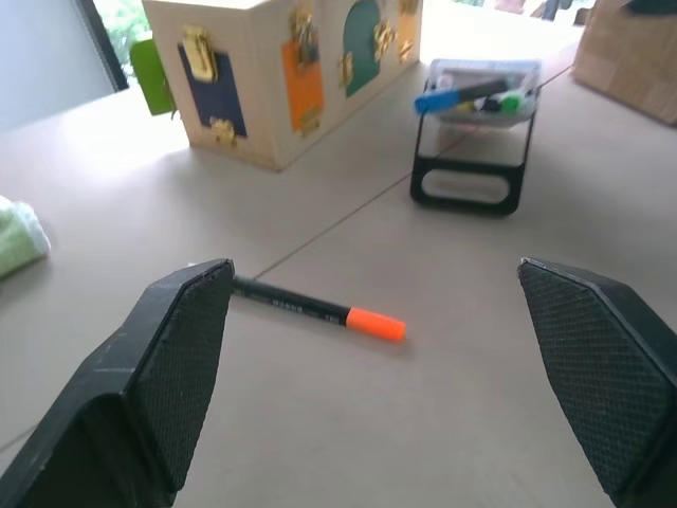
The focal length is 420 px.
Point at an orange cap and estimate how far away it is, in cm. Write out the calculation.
Pixel: (372, 323)
Endpoints: (348, 316), (405, 334)
Size in pixels = sqrt((405 - 348)^2 + (334 - 316)^2) = 60 px
Physical size ≈ 3.2 cm
Distance from the camera = focal length * physical size / size in pixels = 420 * 3.2 / 60 = 22.4 cm
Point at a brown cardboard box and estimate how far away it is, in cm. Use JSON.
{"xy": [626, 58], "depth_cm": 40.0}
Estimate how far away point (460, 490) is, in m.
0.171
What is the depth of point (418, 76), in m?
0.496
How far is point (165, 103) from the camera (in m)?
0.417
